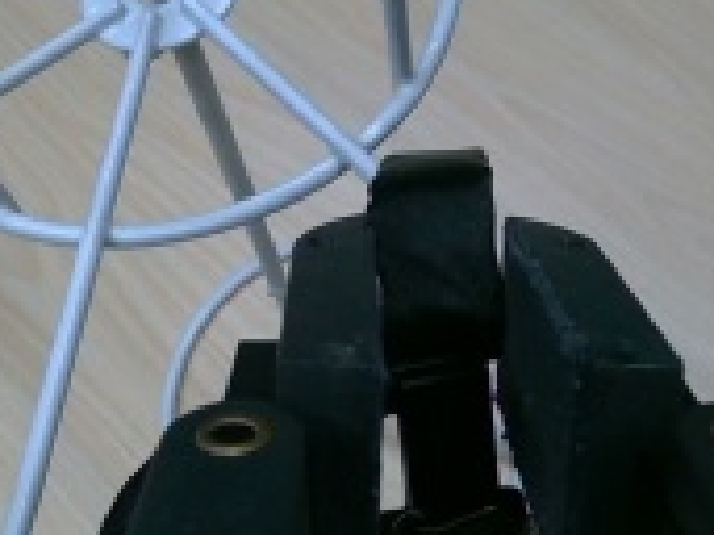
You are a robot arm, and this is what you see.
The point at x=582, y=98: less than 20 centimetres from camera?
(a) Yes (b) No

b

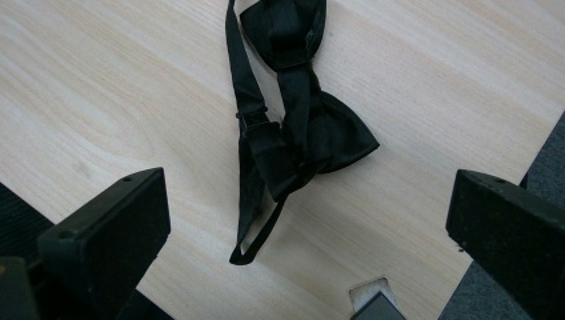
The point at x=295, y=222: less than 40 centimetres from camera?
(a) Yes (b) No

a

